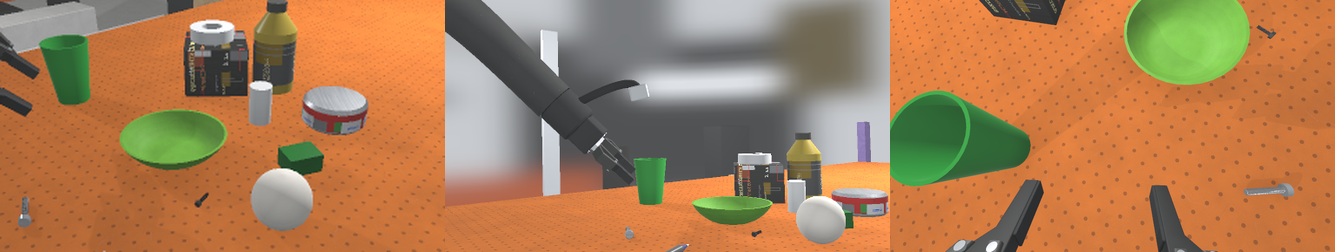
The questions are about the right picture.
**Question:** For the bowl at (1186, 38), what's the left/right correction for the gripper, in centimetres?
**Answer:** Right by 9.4 cm

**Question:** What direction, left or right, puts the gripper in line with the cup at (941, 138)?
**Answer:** Left

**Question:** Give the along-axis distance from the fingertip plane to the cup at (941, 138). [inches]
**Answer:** 1.6 in

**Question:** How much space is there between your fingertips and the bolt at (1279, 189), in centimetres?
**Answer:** 16.8 cm

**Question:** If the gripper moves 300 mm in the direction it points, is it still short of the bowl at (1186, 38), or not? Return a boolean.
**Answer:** False

